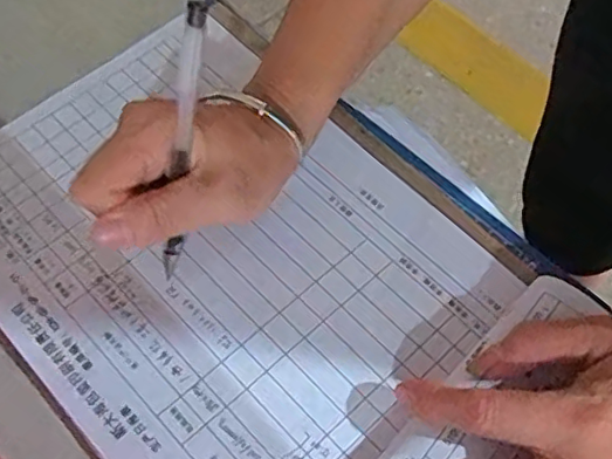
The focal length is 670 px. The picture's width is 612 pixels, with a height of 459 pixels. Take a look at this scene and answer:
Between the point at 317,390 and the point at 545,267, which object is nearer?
the point at 317,390

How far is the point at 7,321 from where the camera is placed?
33.4cm

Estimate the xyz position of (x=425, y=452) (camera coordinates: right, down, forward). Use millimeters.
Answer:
(52, 97, 283)

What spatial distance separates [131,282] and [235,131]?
0.098m

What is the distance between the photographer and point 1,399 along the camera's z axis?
1.057ft

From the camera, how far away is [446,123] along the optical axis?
1329mm

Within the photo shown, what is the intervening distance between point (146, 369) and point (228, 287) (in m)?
0.058

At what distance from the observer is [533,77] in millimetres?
1349

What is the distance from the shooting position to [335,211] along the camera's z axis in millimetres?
368

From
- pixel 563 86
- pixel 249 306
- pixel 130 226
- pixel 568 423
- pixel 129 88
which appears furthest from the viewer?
pixel 563 86

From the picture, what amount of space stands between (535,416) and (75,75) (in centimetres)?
32.8

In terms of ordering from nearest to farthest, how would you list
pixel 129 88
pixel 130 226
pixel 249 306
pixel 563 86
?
pixel 130 226, pixel 249 306, pixel 129 88, pixel 563 86

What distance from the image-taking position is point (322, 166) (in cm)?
37.7

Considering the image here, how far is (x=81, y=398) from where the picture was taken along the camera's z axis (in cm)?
31.5

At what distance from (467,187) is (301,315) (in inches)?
4.92

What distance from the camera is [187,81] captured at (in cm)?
29.3

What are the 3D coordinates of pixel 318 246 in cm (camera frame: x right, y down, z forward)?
(0.7, 0.9, 35.7)

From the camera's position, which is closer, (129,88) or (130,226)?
(130,226)

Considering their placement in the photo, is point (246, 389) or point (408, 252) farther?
point (408, 252)

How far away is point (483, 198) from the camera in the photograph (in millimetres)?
379

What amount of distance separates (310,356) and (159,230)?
3.74 inches

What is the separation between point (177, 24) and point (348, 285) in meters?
0.209

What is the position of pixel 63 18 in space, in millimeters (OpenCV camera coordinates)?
(-157, -136, 448)
